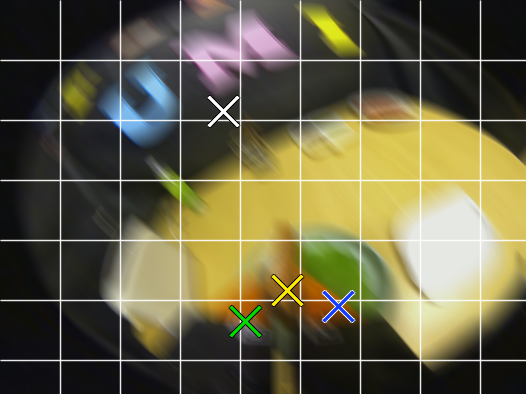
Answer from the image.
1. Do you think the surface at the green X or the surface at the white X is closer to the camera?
Of the surface at the green X and the surface at the white X, the lower depth value goes to the surface at the green X.
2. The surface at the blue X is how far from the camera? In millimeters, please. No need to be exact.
The image puts the surface at the blue X at a depth of 78 mm.
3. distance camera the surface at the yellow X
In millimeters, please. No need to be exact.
From the viewpoint of this photo, the surface at the yellow X is 103 mm away.
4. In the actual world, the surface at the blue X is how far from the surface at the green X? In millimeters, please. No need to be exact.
The segment joining the surface at the blue X and the surface at the green X has a length of 54 mm.
